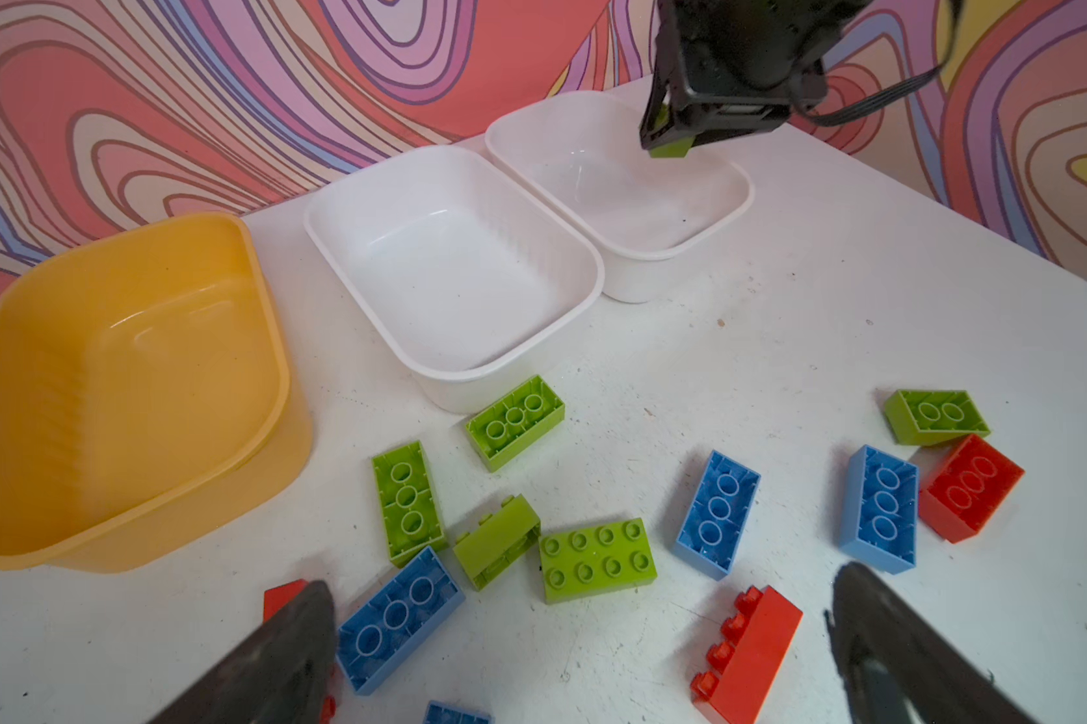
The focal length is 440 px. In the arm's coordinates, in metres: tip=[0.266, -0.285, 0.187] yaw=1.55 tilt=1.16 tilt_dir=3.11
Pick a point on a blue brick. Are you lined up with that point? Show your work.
Blue brick: at (415, 603)
Going straight down, the gripper lands at: (538, 693)
Offset right in the image ≈ -0.066 m
Offset up in the image ≈ 0.036 m
Image right, in the arm's axes = (cos(yaw), sin(yaw)) = (cos(1.55), sin(1.55)) = (0.021, 1.000)
Image up, in the arm's axes = (-sin(yaw), cos(yaw)) = (-1.000, 0.021)
Move = offset right × image right + offset up × image up = -0.066 × (0.021, 1.000) + 0.036 × (-1.000, 0.021) = (-0.037, -0.065) m
Target = tip + move = (0.266, -0.285) + (-0.037, -0.065) = (0.229, -0.350) m
Length of the move = √((-0.037)² + (-0.065)²) = 0.075 m
Lined up (within 0.02 m)? 0.075 ≥ 0.02, so no
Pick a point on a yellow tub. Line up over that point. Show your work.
Yellow tub: at (137, 416)
Going straight down, the gripper lands at: (538, 693)
Offset right in the image ≈ -0.295 m
Offset up in the image ≈ 0.159 m
Image right, in the arm's axes = (cos(yaw), sin(yaw)) = (cos(1.55), sin(1.55)) = (0.021, 1.000)
Image up, in the arm's axes = (-sin(yaw), cos(yaw)) = (-1.000, 0.021)
Move = offset right × image right + offset up × image up = -0.295 × (0.021, 1.000) + 0.159 × (-1.000, 0.021) = (-0.165, -0.292) m
Target = tip + move = (0.266, -0.285) + (-0.165, -0.292) = (0.101, -0.577) m
Length of the move = √((-0.165)² + (-0.292)²) = 0.335 m
Lined up already (within 0.02 m)? 0.335 ≥ 0.02, so no
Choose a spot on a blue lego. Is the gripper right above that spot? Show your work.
Blue lego: at (709, 535)
Going straight down, the gripper lands at: (538, 693)
Offset right in the image ≈ 0.104 m
Offset up in the image ≈ 0.070 m
Image right, in the arm's axes = (cos(yaw), sin(yaw)) = (cos(1.55), sin(1.55)) = (0.021, 1.000)
Image up, in the arm's axes = (-sin(yaw), cos(yaw)) = (-1.000, 0.021)
Move = offset right × image right + offset up × image up = 0.104 × (0.021, 1.000) + 0.070 × (-1.000, 0.021) = (-0.068, 0.105) m
Target = tip + move = (0.266, -0.285) + (-0.068, 0.105) = (0.198, -0.180) m
Length of the move = √((-0.068)² + 0.105²) = 0.125 m
Lined up (within 0.02 m)? 0.125 ≥ 0.02, so no
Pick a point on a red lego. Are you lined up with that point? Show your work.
Red lego: at (978, 476)
Going straight down, the gripper lands at: (538, 693)
Offset right in the image ≈ 0.278 m
Offset up in the image ≈ 0.099 m
Image right, in the arm's axes = (cos(yaw), sin(yaw)) = (cos(1.55), sin(1.55)) = (0.021, 1.000)
Image up, in the arm's axes = (-sin(yaw), cos(yaw)) = (-1.000, 0.021)
Move = offset right × image right + offset up × image up = 0.278 × (0.021, 1.000) + 0.099 × (-1.000, 0.021) = (-0.093, 0.280) m
Target = tip + move = (0.266, -0.285) + (-0.093, 0.280) = (0.173, -0.005) m
Length of the move = √((-0.093)² + 0.280²) = 0.295 m
Lined up (within 0.02 m)? 0.295 ≥ 0.02, so no
